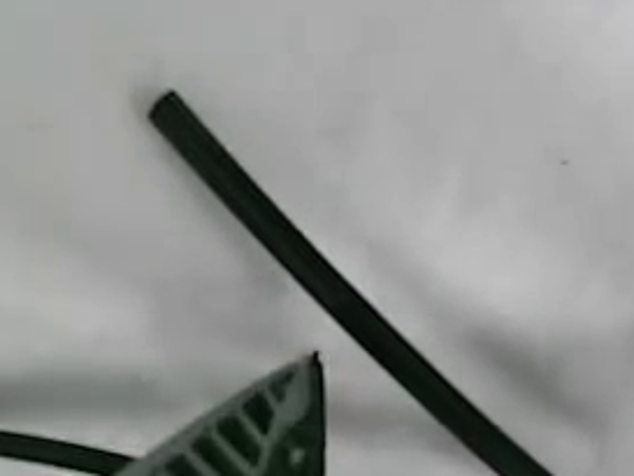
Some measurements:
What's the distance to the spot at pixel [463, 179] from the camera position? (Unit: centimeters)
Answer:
12.3 centimeters
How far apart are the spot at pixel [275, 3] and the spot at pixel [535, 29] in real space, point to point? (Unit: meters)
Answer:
0.029 meters
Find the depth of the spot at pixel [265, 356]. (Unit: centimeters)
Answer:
13.5 centimeters
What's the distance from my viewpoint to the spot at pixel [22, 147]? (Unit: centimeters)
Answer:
12.7 centimeters
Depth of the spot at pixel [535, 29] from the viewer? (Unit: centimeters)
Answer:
11.5 centimeters
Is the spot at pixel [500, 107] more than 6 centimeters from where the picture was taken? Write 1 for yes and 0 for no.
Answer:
1
